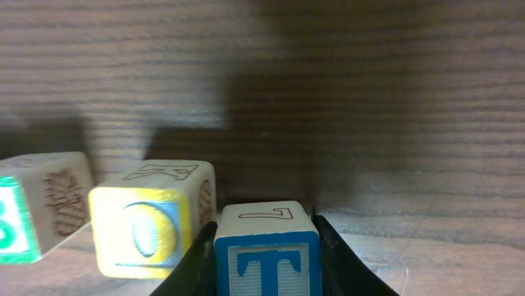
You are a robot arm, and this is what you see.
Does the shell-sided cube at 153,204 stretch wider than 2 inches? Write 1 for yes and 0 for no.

0

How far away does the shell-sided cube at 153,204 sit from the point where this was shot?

3.0 inches.

